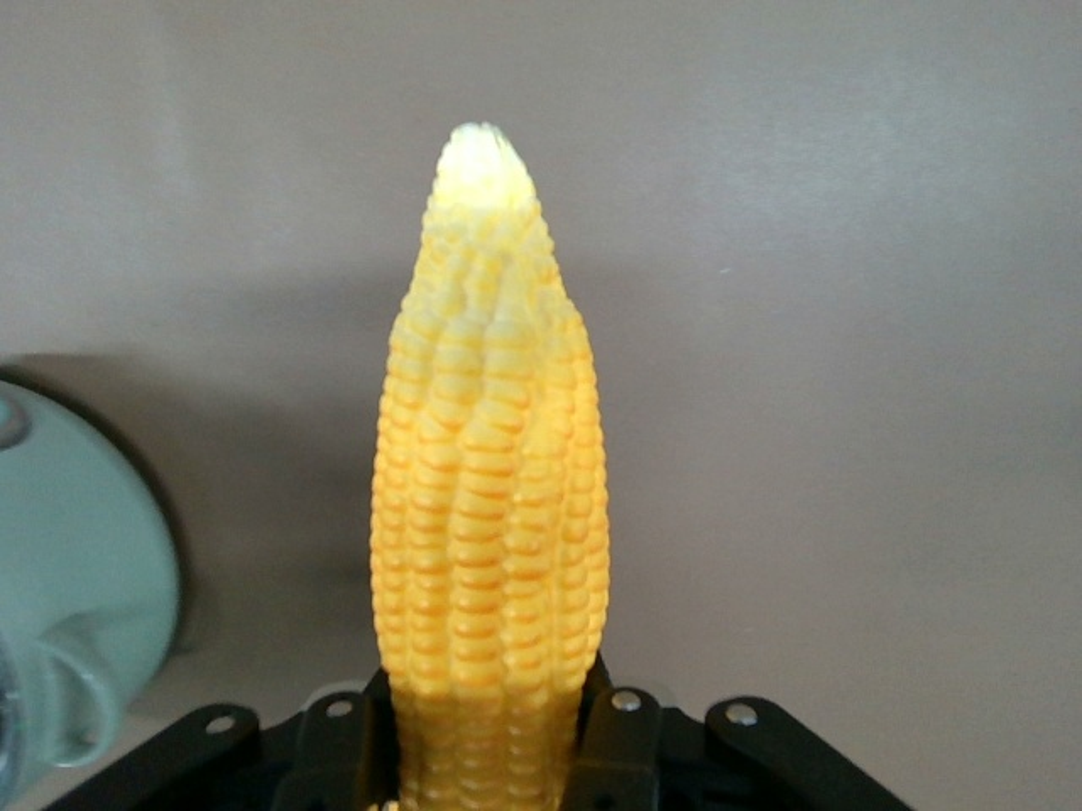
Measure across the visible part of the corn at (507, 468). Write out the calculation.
Actual size ≈ 4.0 cm
Edge pixels: (376, 468), (604, 468)
Apparent size = 604 − 376 = 228 px
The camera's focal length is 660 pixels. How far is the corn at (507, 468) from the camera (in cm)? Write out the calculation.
Depth = focal length × actual size / apparent size = 660 × 4.0 / 228 = 11.6 cm
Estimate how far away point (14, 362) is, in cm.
40.5
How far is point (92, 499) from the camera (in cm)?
36.1
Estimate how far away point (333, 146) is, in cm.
34.7
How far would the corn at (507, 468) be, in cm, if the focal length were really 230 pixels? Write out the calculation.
Depth = focal length × actual size / apparent size = 230 × 4.0 / 228 = 4.0 cm
